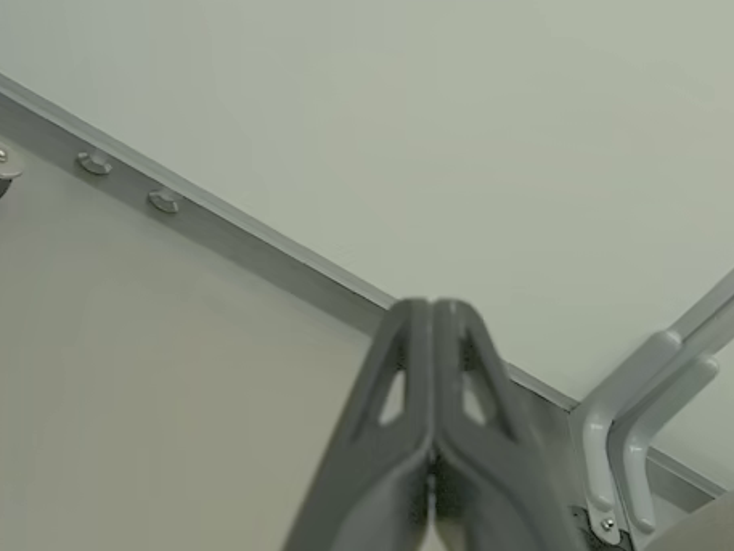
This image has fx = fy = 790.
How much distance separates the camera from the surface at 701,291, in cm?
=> Depth: 90.6cm.
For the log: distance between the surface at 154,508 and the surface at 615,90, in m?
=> roughly 0.581m
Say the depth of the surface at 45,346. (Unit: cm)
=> 70.6cm from the camera.
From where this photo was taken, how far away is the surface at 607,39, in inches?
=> 29.7in from the camera.
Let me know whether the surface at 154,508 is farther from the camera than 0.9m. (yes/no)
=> no
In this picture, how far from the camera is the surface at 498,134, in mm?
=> Somewhere near 814mm.
